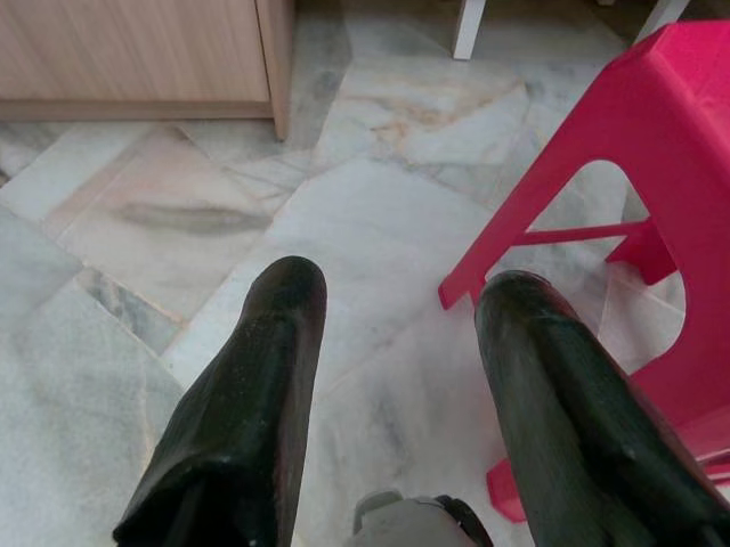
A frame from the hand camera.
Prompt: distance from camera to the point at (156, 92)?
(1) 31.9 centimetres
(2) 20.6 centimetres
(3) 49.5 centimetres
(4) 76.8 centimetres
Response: (4) 76.8 centimetres

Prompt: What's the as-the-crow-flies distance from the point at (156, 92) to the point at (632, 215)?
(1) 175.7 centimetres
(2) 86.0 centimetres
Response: (2) 86.0 centimetres

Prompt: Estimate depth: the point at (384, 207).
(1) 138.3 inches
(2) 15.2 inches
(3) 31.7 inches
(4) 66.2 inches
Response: (3) 31.7 inches

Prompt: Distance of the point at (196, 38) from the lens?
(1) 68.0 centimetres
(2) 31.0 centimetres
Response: (1) 68.0 centimetres

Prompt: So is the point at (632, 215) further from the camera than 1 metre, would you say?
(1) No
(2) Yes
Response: (1) No

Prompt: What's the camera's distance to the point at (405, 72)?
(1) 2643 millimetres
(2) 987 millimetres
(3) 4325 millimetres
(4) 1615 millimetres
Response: (2) 987 millimetres

